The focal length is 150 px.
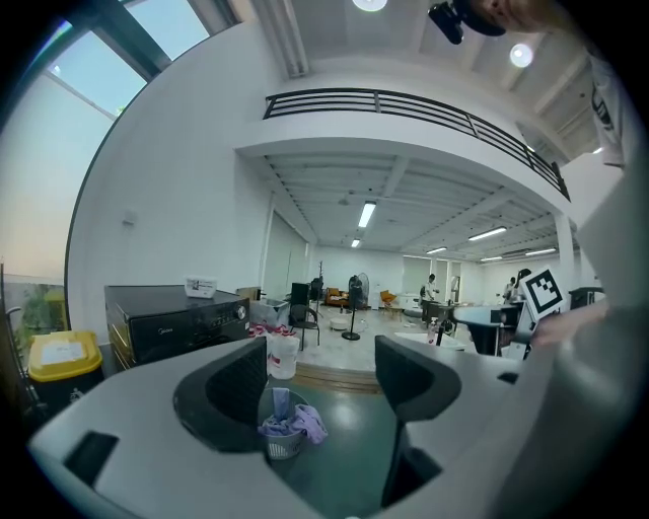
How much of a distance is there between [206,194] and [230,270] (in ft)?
3.17

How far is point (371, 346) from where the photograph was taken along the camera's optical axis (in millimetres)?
2819

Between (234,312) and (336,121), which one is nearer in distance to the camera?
(234,312)

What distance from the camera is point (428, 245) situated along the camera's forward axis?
17.064 ft

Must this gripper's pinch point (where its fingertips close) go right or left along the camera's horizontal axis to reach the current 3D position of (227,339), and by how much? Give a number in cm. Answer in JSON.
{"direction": "left", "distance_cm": 45.0}

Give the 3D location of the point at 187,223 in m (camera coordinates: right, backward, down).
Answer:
(-1.230, -1.099, -0.359)

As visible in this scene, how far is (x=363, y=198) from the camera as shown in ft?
9.71

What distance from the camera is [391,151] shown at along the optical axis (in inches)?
54.89

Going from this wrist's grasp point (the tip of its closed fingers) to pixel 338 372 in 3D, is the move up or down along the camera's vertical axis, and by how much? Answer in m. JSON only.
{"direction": "down", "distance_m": 1.316}

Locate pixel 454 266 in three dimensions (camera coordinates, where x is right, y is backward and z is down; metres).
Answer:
(5.149, -4.896, 0.122)

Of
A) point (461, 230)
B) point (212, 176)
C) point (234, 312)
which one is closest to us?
point (234, 312)

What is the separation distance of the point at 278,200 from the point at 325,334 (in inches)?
123.42

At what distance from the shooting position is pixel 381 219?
12.822ft

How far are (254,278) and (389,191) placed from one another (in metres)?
2.69

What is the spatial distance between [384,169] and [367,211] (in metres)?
0.87

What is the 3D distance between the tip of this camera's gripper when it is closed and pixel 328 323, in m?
4.44

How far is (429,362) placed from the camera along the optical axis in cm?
4.7

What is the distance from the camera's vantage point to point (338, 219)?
4347 mm

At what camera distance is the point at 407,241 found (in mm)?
5297

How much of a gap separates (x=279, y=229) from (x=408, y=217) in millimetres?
3213

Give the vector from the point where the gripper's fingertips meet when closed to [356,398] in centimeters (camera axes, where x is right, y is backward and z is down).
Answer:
(30.3, -101.2, 120.5)

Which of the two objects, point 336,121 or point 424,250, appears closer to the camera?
point 336,121

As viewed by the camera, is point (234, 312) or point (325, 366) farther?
point (325, 366)

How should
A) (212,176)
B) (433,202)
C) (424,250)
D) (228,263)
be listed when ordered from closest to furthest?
(212,176) → (228,263) → (433,202) → (424,250)

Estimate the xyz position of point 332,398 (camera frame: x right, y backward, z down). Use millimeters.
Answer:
(85, -1119, 1237)

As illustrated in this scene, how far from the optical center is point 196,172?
1070mm

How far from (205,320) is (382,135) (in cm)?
205.0
